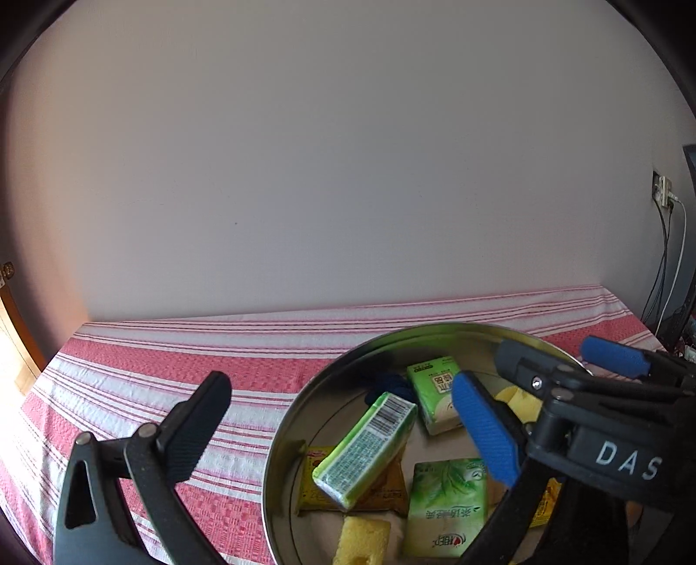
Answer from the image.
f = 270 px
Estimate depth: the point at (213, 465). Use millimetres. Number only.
199

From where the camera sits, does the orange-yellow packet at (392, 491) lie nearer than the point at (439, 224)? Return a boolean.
True

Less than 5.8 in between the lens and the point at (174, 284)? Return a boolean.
False

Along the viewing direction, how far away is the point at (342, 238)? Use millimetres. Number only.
319

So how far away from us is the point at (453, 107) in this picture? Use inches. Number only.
8.9

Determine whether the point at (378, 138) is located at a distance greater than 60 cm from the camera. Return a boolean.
False

